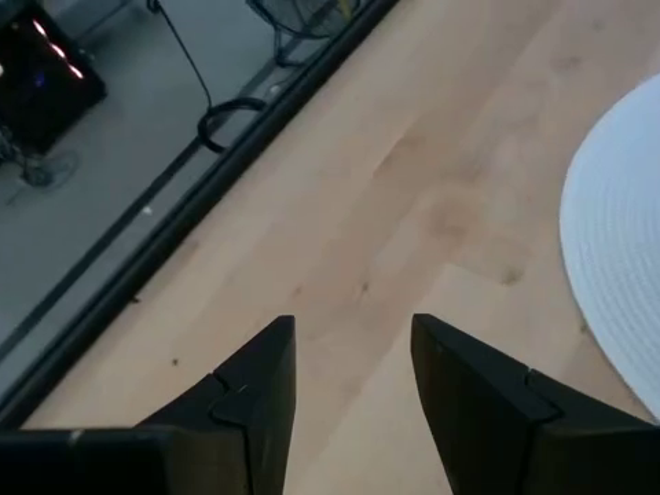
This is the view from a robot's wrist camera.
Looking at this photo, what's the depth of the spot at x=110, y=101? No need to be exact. About 209 centimeters.
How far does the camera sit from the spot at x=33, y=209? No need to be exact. About 179 centimeters.
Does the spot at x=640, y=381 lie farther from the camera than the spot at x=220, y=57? No.
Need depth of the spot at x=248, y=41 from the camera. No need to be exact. About 206 centimeters.
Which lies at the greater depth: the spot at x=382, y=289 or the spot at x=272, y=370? The spot at x=382, y=289.
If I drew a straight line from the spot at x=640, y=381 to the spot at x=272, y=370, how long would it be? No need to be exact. About 26 centimeters.
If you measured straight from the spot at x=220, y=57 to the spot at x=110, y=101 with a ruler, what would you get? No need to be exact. About 58 centimeters.
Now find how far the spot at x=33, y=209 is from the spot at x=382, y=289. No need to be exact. About 196 centimeters.
